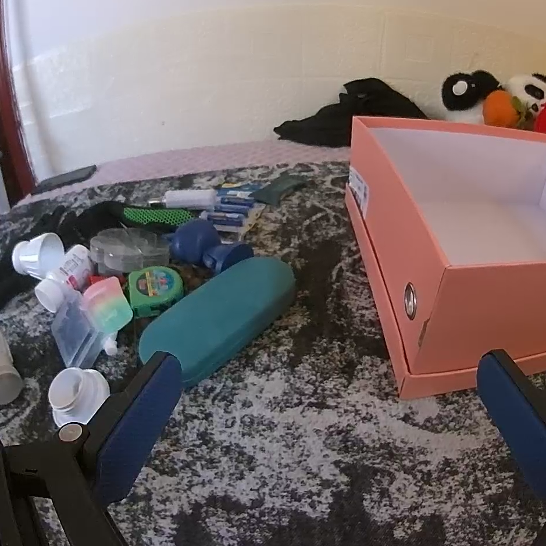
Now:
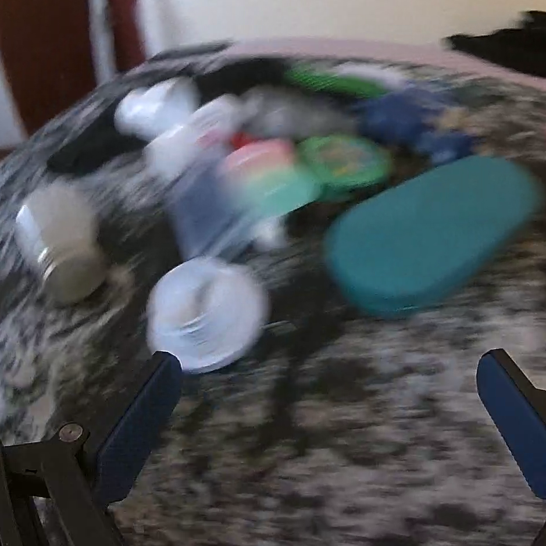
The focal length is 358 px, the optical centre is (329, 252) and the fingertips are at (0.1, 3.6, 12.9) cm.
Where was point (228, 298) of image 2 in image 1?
[86, 388]
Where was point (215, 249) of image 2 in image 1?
[80, 360]
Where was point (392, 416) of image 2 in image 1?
[182, 446]
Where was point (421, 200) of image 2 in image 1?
[194, 306]
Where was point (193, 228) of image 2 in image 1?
[65, 348]
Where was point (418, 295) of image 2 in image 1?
[189, 372]
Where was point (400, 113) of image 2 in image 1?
[193, 238]
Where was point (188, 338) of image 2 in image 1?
[70, 413]
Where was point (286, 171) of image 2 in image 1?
[117, 301]
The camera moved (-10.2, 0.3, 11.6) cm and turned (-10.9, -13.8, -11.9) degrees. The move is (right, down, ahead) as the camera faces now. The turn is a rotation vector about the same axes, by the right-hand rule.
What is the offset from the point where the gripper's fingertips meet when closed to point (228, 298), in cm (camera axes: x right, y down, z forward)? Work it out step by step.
Same point in image 1: (86, 388)
Lens distortion: too large to triangulate
Depth ≈ 16.6 cm
Right of the camera = (x − centre x) × depth / focal length = (228 − 329) × 16.6 / 358 = -4.7 cm
Down from the camera = (y − centre y) × depth / focal length = (298 − 252) × 16.6 / 358 = 2.1 cm
From the fingertips = (right, down, depth) − fingertips = (-4.7, 2.1, 16.6) − (0.1, 3.6, 12.9) = (-4.8, -1.5, 3.7) cm
Between the fingers? no
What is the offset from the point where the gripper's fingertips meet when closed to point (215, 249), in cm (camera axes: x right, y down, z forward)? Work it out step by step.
Same point in image 1: (80, 360)
Lens distortion: too large to triangulate
Depth ≈ 20.0 cm
Right of the camera ≈ -6.6 cm
Down from the camera ≈ -0.2 cm
From the fingertips = (right, down, depth) − fingertips = (-6.6, -0.2, 20.0) − (0.1, 3.6, 12.9) = (-6.7, -3.8, 7.1) cm
Between the fingers? no
